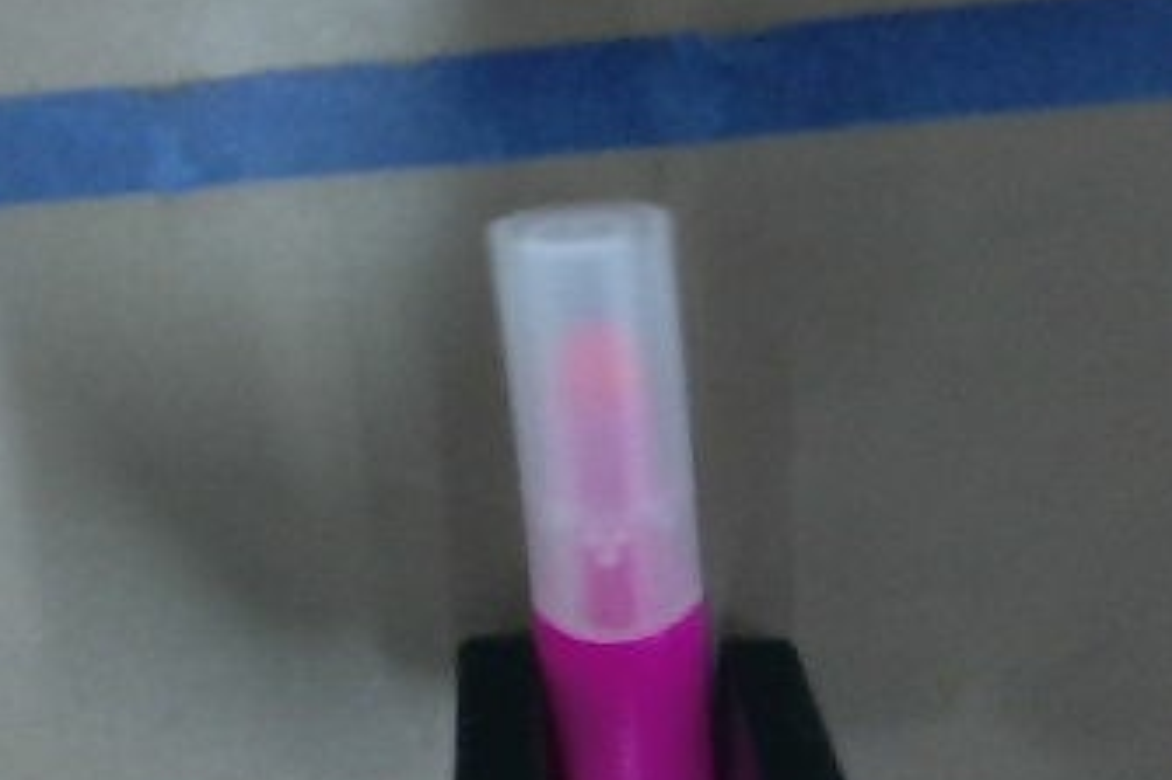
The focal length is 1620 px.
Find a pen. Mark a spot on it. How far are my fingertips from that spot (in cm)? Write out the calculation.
Where the fingertips would meet: at (625, 742), depth: about 16.0 cm
Pen: at (586, 274), depth: about 14.0 cm
Ahead = object depth - fingertip depth = 14.0 - 16.0 = -2.0 cm
Right of the fingertips: about -0.5 cm
Down from the fingertips: about -4.8 cm
Straight-line distance = sqrt(ahead^2 + right^2 + down^2) = sqrt((-2.0)^2 + (-0.5)^2 + (-4.8)^2) = 5.2 cm
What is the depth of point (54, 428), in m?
0.154
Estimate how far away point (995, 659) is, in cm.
15.6
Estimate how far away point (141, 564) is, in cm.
15.7
